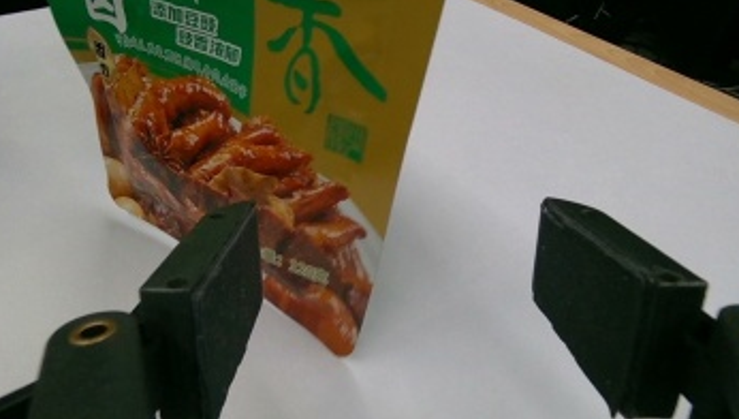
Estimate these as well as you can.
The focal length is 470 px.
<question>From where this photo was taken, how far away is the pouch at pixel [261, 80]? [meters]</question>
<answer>It's roughly 0.153 m from the lens.</answer>
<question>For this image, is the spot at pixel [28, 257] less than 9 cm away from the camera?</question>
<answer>nope</answer>
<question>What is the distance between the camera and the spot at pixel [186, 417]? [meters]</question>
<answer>It's about 0.067 m away.</answer>
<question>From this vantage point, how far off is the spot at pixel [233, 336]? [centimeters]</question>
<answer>It's 7.7 cm away.</answer>
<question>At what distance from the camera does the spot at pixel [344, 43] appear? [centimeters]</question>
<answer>It's about 13.0 cm away.</answer>
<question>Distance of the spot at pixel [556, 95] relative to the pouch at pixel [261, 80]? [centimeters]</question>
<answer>They're about 26.9 cm apart.</answer>
